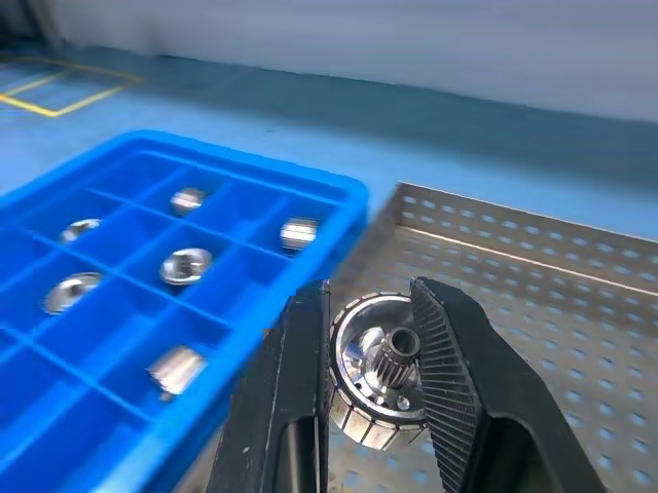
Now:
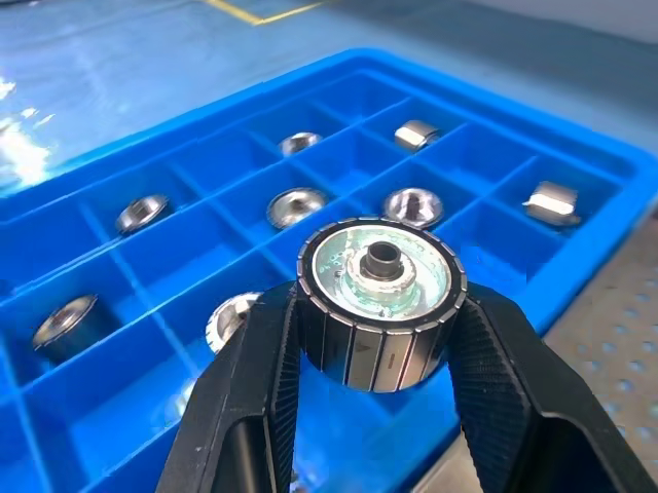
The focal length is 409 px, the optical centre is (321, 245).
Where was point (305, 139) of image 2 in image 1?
[87, 225]
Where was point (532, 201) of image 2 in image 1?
[283, 237]
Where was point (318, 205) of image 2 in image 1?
[94, 286]
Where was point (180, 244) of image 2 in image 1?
out of view
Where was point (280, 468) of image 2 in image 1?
on the gripper
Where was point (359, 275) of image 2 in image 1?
moved
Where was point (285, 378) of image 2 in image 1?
on the gripper
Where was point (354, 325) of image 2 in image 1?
moved
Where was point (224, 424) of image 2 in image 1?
on the gripper
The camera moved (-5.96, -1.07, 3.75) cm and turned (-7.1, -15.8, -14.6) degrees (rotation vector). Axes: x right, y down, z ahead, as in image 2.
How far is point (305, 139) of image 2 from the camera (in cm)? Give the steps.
Same point in image 1: (87, 225)
Lens distortion: small
Without the rotation = (87, 225) rotated by (7.1, 15.8, 14.6) degrees = (232, 138)
Disparity in x = 232 - 305 = -73 px
Pixels from centre = 232 - 321 = -89 px
Depth = (focal length · move right - pixels from centre · move ahead) / disparity = (409 · (-5.96) - (-89) · 3.75) / (-73) = (-2437.64 - (-333.75)) / (-73) = -2103.89 / (-73) = 28.8 cm
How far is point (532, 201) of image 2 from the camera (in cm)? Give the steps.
Same point in image 1: (283, 237)
Lens distortion: small
Without the rotation = (283, 237) rotated by (7.1, 15.8, 14.6) degrees = (406, 191)
Disparity in x = 406 - 532 = -126 px
Pixels from centre = 406 - 321 = 85 px
Depth = (focal length · move right - pixels from centre · move ahead) / disparity = (409 · (-5.96) - 85 · 3.75) / (-126) = (-2437.64 - 318.75) / (-126) = -2756.39 / (-126) = 21.9 cm
